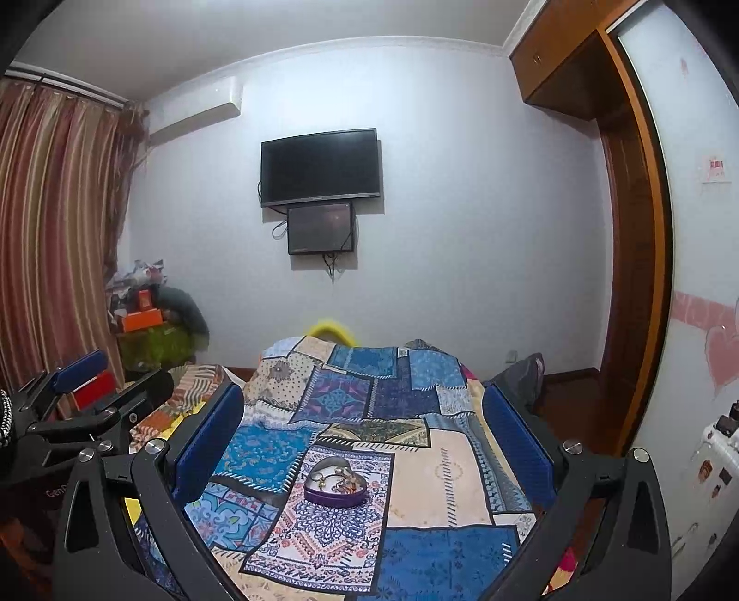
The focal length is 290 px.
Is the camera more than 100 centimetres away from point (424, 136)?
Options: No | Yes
Yes
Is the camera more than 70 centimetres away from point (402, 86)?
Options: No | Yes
Yes
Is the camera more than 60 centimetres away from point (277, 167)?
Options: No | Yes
Yes
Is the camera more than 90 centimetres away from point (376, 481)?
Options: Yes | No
No
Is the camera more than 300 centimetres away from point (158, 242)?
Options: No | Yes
No
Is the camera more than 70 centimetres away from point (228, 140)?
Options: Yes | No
Yes
